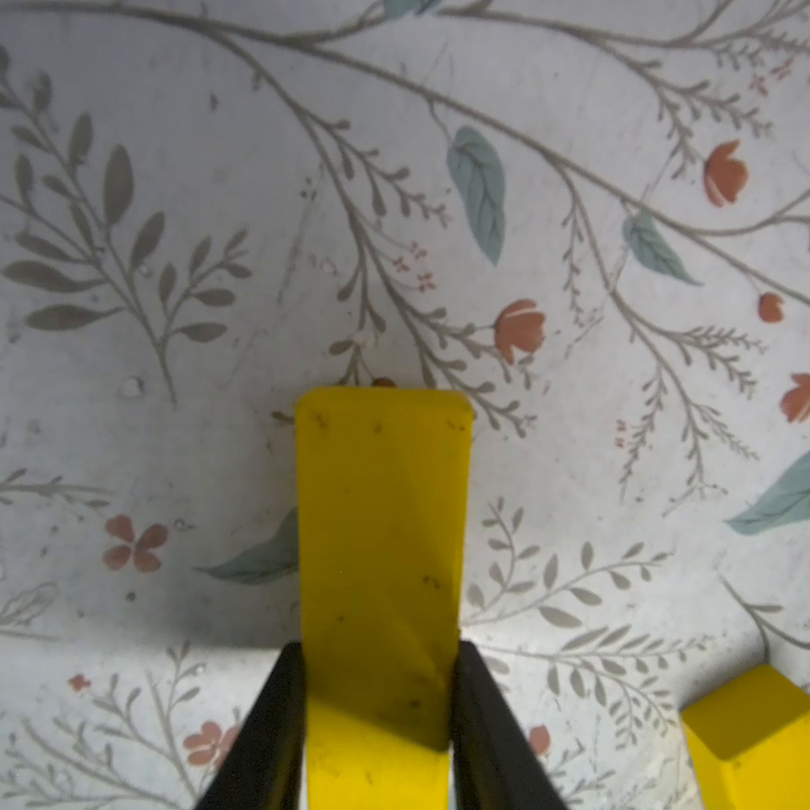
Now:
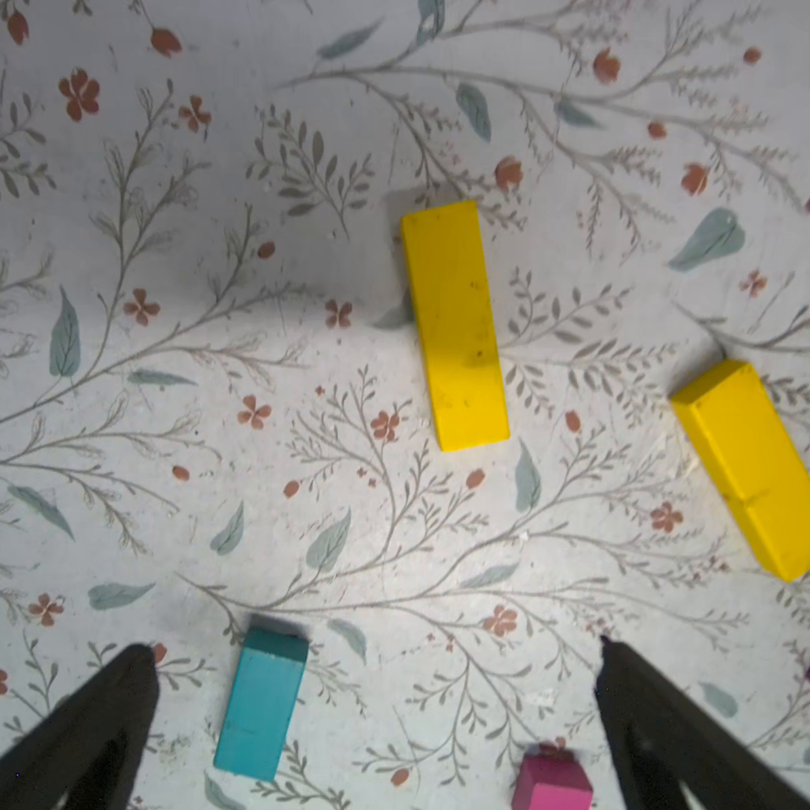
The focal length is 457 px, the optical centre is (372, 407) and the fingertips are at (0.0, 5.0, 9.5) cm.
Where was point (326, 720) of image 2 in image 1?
out of view
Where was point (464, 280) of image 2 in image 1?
[412, 569]
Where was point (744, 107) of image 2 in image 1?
out of view
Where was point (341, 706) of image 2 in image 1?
out of view
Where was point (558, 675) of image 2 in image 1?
out of view
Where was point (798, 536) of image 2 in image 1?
out of view
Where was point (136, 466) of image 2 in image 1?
out of view
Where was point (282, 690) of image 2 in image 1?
out of view
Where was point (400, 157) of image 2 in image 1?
[311, 252]
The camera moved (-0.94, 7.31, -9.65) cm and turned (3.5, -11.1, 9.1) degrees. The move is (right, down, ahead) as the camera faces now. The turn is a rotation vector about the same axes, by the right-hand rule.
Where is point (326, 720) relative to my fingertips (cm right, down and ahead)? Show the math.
Match in image 1: out of view, so can't triangulate
Estimated depth ≈ 21.8 cm
Right of the camera ≈ -2.2 cm
Down from the camera ≈ 14.0 cm
From the fingertips = (right, down, depth) - fingertips = (-2.2, 14.0, 21.8) - (0.0, 5.0, 9.5) = (-2.2, 9.0, 12.3) cm
Between the fingers? no
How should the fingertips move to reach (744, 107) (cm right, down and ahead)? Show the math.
Match in image 1: out of view, so can't triangulate
Estimated depth ≈ 18.1 cm
Right of the camera ≈ 14.8 cm
Down from the camera ≈ -11.2 cm
From the fingertips = (right, down, depth) - fingertips = (14.8, -11.2, 18.1) - (0.0, 5.0, 9.5) = (14.8, -16.2, 8.6) cm
Between the fingers? no
